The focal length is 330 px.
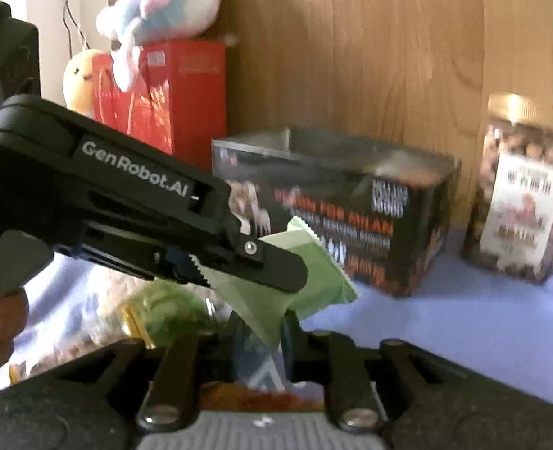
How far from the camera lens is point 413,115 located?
1.167 ft

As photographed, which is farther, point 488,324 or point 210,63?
point 210,63

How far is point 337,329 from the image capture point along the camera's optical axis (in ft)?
0.658

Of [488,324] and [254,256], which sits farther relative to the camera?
[488,324]

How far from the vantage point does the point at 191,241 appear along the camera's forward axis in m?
0.115

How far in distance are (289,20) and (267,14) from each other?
35 mm

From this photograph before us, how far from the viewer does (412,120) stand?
1.179 feet

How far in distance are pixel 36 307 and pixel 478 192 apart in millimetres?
380

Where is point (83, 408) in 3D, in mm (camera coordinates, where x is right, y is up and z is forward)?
(-37, -35, 50)

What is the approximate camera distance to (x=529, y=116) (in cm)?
21.7

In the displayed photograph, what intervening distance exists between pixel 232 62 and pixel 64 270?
36.2 cm

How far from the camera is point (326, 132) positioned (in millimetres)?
365

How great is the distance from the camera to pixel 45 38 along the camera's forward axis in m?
0.535

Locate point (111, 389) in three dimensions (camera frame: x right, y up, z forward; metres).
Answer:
(-0.034, -0.034, 0.058)

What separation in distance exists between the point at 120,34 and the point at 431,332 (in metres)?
0.445

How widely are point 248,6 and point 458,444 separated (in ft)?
1.622

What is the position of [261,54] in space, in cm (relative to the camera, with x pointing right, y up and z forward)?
(-1.8, 23.4, 41.9)

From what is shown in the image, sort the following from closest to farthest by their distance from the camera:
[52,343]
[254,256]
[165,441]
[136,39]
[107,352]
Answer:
1. [165,441]
2. [107,352]
3. [254,256]
4. [52,343]
5. [136,39]

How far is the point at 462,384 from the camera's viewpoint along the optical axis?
60 millimetres

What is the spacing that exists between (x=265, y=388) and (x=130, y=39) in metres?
0.387

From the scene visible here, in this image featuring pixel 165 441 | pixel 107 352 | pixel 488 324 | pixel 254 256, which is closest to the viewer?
pixel 165 441

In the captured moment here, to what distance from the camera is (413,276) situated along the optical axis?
8.93 inches

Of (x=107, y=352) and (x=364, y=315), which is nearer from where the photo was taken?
(x=107, y=352)
